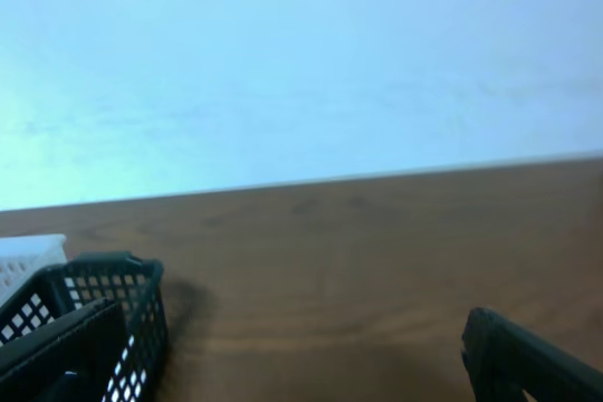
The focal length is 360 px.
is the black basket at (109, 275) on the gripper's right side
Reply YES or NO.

NO

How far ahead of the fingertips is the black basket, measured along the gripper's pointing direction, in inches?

8.1

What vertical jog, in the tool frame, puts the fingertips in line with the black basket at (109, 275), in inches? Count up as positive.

-5.3

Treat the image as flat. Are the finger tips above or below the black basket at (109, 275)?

below

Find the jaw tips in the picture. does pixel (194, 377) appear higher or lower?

lower

